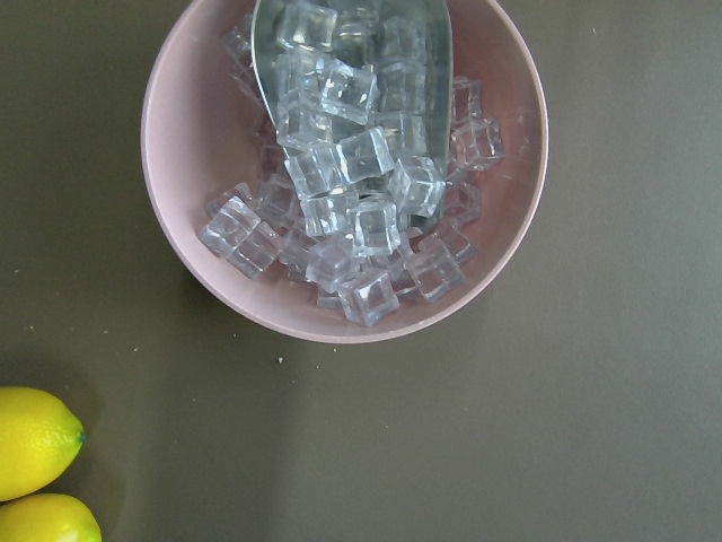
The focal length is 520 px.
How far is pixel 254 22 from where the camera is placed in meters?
0.255

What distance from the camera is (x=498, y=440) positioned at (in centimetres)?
35.1

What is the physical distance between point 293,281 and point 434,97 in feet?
0.439

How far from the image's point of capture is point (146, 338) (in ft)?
1.165

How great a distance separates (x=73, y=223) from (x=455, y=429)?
295mm

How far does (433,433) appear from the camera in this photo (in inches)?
13.86

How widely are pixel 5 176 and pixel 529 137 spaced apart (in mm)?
343

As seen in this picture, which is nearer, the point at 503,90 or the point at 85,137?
the point at 503,90

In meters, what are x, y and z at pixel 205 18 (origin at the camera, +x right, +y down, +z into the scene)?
(-0.080, -0.128, 0.267)

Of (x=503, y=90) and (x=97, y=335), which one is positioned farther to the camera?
(x=97, y=335)

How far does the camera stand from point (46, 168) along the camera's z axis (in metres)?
0.356

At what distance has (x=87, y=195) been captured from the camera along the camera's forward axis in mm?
356

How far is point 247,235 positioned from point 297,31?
10.9cm

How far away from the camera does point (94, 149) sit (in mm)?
356

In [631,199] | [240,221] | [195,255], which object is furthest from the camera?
[631,199]

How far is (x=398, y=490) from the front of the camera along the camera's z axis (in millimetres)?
352

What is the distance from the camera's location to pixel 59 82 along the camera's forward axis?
1.169 feet

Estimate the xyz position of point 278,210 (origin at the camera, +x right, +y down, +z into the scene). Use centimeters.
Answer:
(-4.8, -3.4, 30.0)

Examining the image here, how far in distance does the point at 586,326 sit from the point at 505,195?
12.3 centimetres

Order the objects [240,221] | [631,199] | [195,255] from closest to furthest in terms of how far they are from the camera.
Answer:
1. [195,255]
2. [240,221]
3. [631,199]

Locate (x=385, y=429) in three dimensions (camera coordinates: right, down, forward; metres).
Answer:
(0.015, 0.108, 0.353)

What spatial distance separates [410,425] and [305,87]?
0.224 m

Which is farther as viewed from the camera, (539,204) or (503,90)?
(539,204)
